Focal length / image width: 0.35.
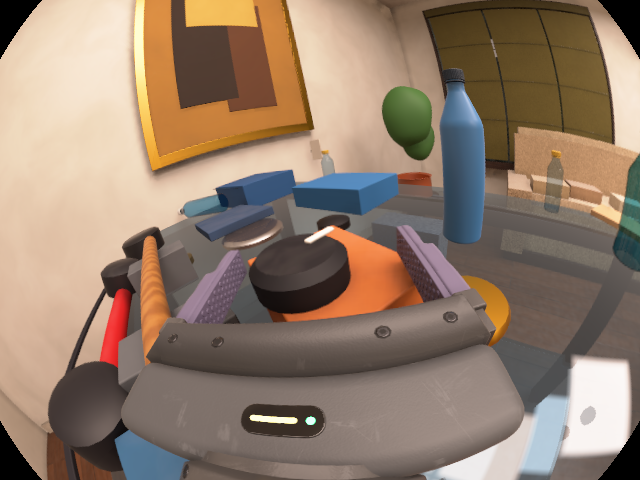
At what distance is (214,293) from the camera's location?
111 millimetres

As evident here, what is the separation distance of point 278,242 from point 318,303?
0.062m

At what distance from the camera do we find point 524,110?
1267 mm

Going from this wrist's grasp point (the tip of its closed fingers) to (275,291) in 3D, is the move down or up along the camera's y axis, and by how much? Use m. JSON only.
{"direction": "down", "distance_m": 0.022}

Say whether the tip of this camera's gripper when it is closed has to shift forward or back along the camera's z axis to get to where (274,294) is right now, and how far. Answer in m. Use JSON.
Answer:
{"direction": "back", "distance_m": 0.030}

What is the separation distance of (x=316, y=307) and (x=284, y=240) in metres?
0.063

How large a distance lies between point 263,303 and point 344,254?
0.061 m

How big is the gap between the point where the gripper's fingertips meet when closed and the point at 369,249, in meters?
0.051

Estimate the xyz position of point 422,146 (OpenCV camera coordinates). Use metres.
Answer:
(0.649, -0.592, 1.214)

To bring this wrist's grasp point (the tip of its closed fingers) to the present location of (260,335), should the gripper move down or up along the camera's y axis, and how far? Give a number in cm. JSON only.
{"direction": "down", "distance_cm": 2.1}

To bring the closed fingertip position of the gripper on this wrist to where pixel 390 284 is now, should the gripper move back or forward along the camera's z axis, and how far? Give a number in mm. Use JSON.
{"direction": "back", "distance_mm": 18}

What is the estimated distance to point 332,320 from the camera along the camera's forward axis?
63mm

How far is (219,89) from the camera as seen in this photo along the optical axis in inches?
33.73

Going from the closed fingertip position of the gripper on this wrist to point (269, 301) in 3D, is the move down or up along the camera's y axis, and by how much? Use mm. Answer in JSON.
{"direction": "down", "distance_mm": 30}

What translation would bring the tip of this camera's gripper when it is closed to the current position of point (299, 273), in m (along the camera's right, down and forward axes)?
(-0.009, 0.011, -0.030)

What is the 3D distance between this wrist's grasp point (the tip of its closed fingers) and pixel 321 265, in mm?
27

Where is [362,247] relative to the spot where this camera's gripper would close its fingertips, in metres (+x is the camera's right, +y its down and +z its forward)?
(0.038, -0.001, 0.033)

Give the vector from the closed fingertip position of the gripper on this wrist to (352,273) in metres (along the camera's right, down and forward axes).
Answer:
(0.025, 0.016, 0.002)

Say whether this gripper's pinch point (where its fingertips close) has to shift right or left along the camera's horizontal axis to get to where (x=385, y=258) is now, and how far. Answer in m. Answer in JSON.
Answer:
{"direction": "right", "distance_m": 0.052}

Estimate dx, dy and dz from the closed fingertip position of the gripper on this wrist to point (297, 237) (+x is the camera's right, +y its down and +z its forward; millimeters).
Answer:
(-15, -10, 16)
